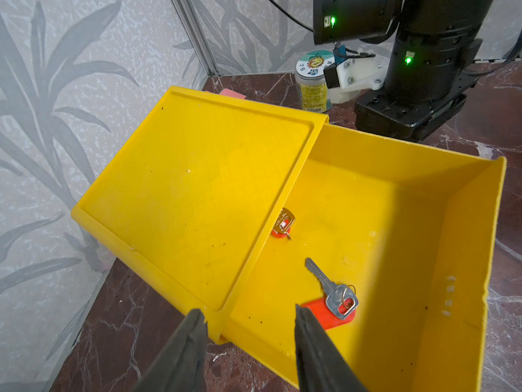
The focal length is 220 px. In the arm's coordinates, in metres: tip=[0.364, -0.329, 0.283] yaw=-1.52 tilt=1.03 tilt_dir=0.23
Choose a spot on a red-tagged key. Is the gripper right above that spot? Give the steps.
Red-tagged key: at (334, 302)
Where the gripper would land: (287, 327)
Gap right in the picture ≈ 0.043 m
Gap up in the picture ≈ 0.017 m
Picture right, in the arm's axes = (cos(yaw), sin(yaw)) = (cos(-1.52), sin(-1.52)) = (0.051, -0.999)
Picture up, in the arm's axes = (-sin(yaw), cos(yaw)) = (0.999, 0.051)
Move = gap right × picture right + gap up × picture up = 0.043 × (0.051, -0.999) + 0.017 × (0.999, 0.051) = (0.019, -0.042) m
Goal = tip + move = (0.364, -0.329) + (0.019, -0.042) = (0.383, -0.371) m
Length of the move = √(0.019² + (-0.042)²) = 0.046 m
Lined up (within 0.02 m)? 0.046 ≥ 0.02, so no
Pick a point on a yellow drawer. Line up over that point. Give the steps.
Yellow drawer: at (465, 270)
Where the gripper would land: (287, 327)
Gap right in the picture ≈ 0.127 m
Gap up in the picture ≈ 0.029 m
Picture right, in the arm's axes = (cos(yaw), sin(yaw)) = (cos(-1.52), sin(-1.52)) = (0.051, -0.999)
Picture up, in the arm's axes = (-sin(yaw), cos(yaw)) = (0.999, 0.051)
Move = gap right × picture right + gap up × picture up = 0.127 × (0.051, -0.999) + 0.029 × (0.999, 0.051) = (0.035, -0.125) m
Goal = tip + move = (0.364, -0.329) + (0.035, -0.125) = (0.399, -0.454) m
Length of the move = √(0.035² + (-0.125)²) = 0.130 m
Lined up before moving (within 0.02 m)? 0.130 ≥ 0.02, so no
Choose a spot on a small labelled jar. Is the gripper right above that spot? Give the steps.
Small labelled jar: at (312, 81)
Where the gripper would land: (287, 327)
Gap right in the picture ≈ 0.077 m
Gap up in the picture ≈ 0.389 m
Picture right, in the arm's axes = (cos(yaw), sin(yaw)) = (cos(-1.52), sin(-1.52)) = (0.051, -0.999)
Picture up, in the arm's axes = (-sin(yaw), cos(yaw)) = (0.999, 0.051)
Move = gap right × picture right + gap up × picture up = 0.077 × (0.051, -0.999) + 0.389 × (0.999, 0.051) = (0.393, -0.057) m
Goal = tip + move = (0.364, -0.329) + (0.393, -0.057) = (0.757, -0.386) m
Length of the move = √(0.393² + (-0.057)²) = 0.397 m
Lined up (within 0.02 m)? 0.397 ≥ 0.02, so no
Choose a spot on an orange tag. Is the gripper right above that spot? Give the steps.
Orange tag: at (278, 234)
Where the gripper would land: (287, 327)
Gap right in the picture ≈ 0.000 m
Gap up in the picture ≈ 0.078 m
Picture right, in the arm's axes = (cos(yaw), sin(yaw)) = (cos(-1.52), sin(-1.52)) = (0.051, -0.999)
Picture up, in the arm's axes = (-sin(yaw), cos(yaw)) = (0.999, 0.051)
Move = gap right × picture right + gap up × picture up = 0.000 × (0.051, -0.999) + 0.078 × (0.999, 0.051) = (0.078, 0.004) m
Goal = tip + move = (0.364, -0.329) + (0.078, 0.004) = (0.442, -0.325) m
Length of the move = √(0.078² + 0.004²) = 0.078 m
Lined up (within 0.02 m)? 0.078 ≥ 0.02, so no
